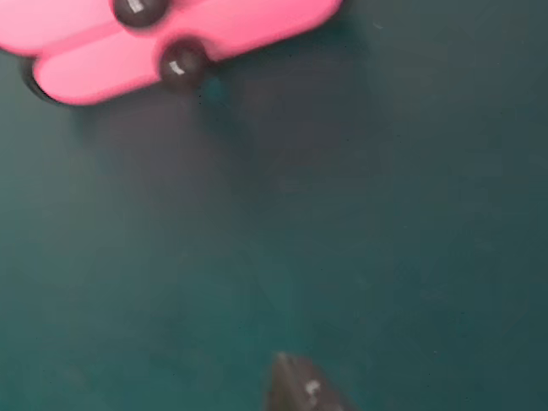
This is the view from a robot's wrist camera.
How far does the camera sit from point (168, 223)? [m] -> 0.326 metres
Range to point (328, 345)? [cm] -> 29.6 centimetres
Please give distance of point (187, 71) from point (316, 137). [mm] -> 76 millimetres
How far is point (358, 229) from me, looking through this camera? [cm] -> 31.3 centimetres
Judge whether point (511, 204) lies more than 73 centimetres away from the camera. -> no
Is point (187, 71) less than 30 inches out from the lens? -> yes
